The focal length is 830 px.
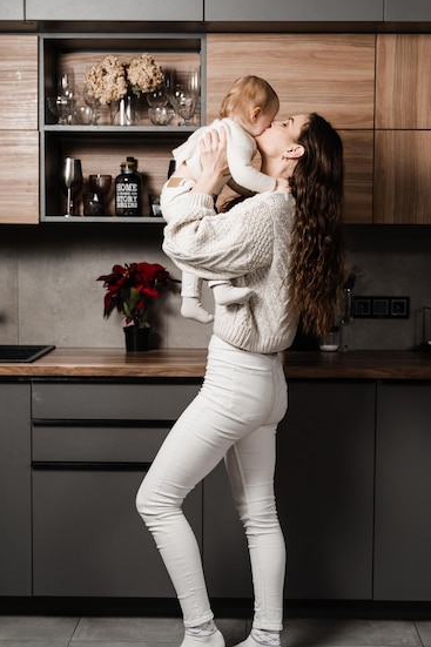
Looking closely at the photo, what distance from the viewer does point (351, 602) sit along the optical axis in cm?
291

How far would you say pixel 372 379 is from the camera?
9.30 ft

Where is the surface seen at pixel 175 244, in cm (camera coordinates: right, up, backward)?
(-11, 21, -220)

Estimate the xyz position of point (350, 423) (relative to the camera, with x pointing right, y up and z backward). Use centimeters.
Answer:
(46, -34, -285)

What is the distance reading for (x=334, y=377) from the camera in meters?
2.83

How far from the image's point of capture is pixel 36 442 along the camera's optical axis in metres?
2.87

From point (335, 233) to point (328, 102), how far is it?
0.92 meters

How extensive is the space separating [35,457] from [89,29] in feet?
5.20

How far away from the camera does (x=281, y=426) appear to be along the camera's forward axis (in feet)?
9.38

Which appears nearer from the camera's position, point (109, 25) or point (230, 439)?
point (230, 439)

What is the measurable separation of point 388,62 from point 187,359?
133 cm

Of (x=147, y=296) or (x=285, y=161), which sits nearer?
(x=285, y=161)

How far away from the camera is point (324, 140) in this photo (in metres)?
2.27

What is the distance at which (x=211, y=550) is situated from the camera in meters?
2.88

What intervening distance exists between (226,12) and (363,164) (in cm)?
74

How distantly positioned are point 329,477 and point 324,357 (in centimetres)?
50

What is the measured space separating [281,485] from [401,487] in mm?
412

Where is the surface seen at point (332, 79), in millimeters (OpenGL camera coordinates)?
(435, 905, -3064)

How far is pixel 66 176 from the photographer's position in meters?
3.21

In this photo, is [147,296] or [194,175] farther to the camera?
[147,296]

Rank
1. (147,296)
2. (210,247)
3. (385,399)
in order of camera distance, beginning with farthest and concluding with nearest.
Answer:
(147,296), (385,399), (210,247)

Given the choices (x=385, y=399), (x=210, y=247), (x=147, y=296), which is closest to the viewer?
(x=210, y=247)

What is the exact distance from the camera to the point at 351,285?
3392 mm
